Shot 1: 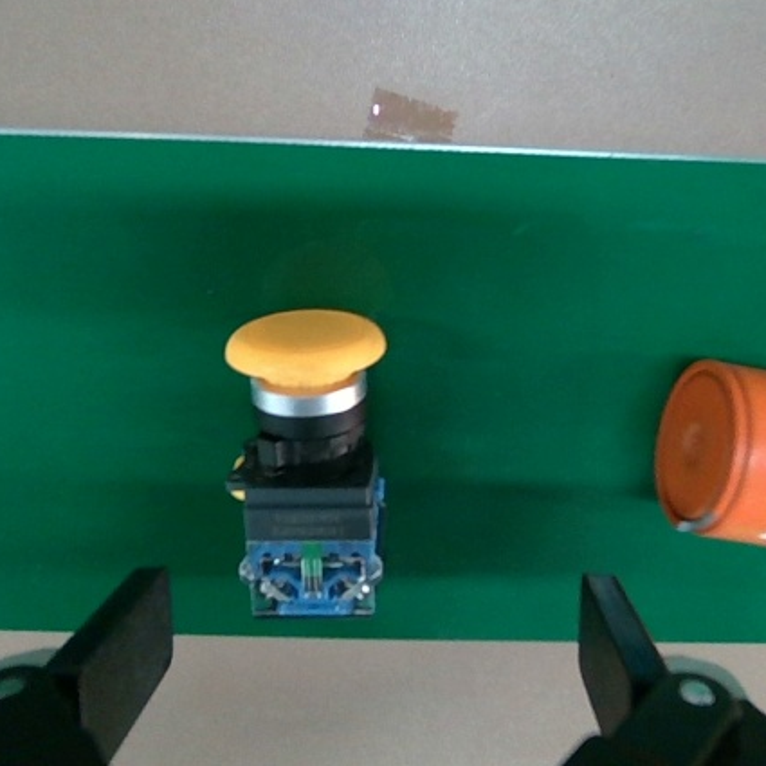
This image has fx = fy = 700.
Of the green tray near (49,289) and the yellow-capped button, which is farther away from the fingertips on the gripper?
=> green tray
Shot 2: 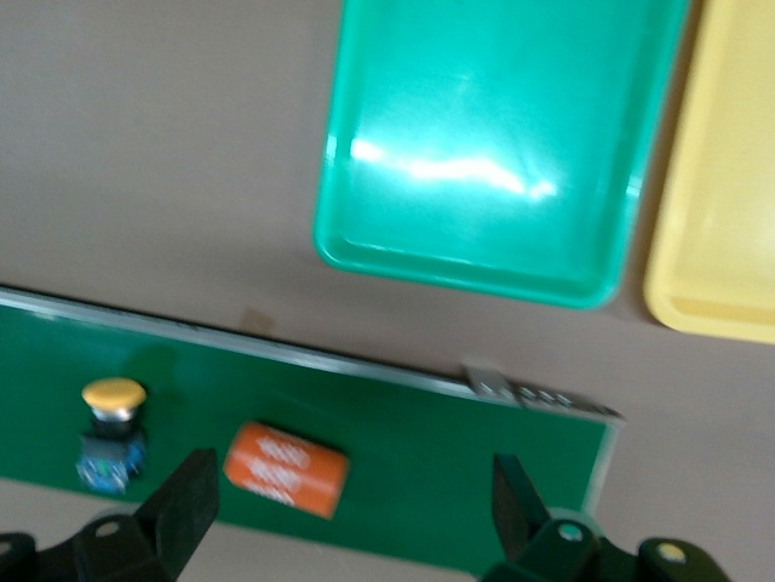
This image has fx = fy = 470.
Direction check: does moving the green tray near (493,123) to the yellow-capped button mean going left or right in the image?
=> left
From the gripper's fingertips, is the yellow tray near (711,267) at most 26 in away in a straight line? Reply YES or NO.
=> YES
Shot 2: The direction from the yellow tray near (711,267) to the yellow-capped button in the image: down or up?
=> down
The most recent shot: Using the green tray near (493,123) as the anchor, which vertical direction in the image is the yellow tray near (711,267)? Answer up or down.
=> down
